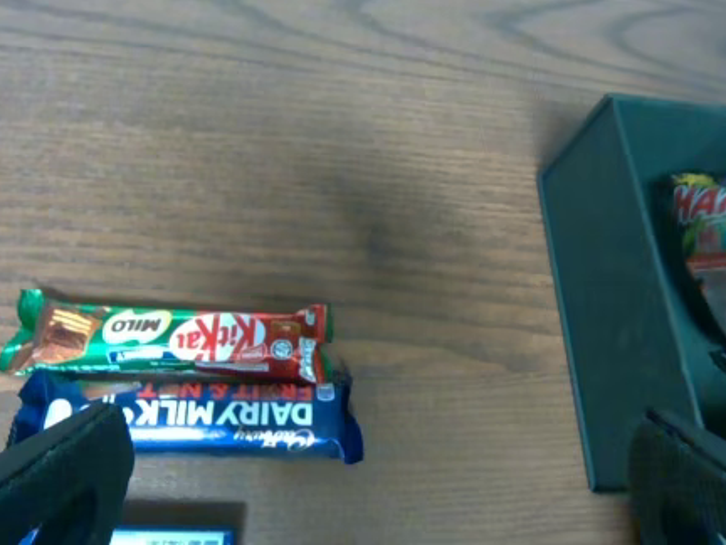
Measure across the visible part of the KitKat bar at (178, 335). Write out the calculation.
Real span ≈ 13.4 cm
Edges: (16, 331), (327, 340)
Span in the image = sqrt((327 - 16)^2 + (340 - 331)^2) = 311 px
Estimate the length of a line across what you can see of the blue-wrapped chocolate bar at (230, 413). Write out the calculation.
Real span ≈ 13.7 cm
Edges: (23, 402), (355, 420)
Span in the image = sqrt((355 - 23)^2 + (420 - 402)^2) = 332 px
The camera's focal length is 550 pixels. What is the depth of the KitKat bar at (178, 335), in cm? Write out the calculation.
Distance = focal length * real span / span in the image = 550 * 13.4 / 311 = 23.7 cm
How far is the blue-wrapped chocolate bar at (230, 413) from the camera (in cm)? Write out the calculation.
Distance = focal length * real span / span in the image = 550 * 13.7 / 332 = 22.7 cm
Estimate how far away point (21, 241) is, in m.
0.262
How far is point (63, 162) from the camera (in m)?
0.284
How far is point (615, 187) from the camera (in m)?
0.259
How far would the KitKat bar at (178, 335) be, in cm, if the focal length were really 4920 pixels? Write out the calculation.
Distance = focal length * real span / span in the image = 4920 * 13.4 / 311 = 212.0 cm
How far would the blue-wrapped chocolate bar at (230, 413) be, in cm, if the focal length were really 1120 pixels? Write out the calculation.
Distance = focal length * real span / span in the image = 1120 * 13.7 / 332 = 46.2 cm
